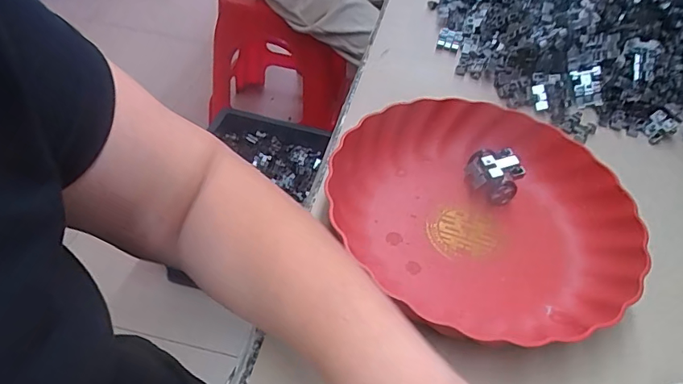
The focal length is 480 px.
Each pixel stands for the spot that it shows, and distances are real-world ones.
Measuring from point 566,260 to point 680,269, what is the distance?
103 mm

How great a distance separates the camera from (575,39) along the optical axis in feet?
1.89

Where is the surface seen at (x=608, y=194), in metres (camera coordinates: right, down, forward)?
(0.228, 0.002, 0.413)

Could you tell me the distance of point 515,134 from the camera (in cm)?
47.4

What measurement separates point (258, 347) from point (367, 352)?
12.8 cm

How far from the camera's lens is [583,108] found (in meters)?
0.57

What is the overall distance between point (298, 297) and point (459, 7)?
0.59 m

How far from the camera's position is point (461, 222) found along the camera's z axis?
42.5 cm

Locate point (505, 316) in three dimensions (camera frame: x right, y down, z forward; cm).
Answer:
(12.2, 9.3, 36.0)

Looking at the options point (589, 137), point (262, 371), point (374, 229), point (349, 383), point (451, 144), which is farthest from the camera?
point (589, 137)

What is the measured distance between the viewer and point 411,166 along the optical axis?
46.8cm

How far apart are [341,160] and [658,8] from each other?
1.540 ft

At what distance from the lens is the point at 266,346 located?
12.95 inches

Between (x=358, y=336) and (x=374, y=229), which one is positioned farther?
(x=374, y=229)

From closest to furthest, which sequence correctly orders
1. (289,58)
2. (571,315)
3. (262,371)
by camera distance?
1. (262,371)
2. (571,315)
3. (289,58)

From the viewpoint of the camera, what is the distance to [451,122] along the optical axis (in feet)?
1.58

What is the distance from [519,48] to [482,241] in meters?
0.30

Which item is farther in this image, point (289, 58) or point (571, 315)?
point (289, 58)

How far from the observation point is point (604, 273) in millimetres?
378

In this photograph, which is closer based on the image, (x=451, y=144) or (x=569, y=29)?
(x=451, y=144)

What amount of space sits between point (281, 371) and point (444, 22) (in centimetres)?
54.2

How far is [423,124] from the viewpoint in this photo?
47.8 cm

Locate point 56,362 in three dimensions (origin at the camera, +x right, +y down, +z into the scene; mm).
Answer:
(-119, 71, 203)
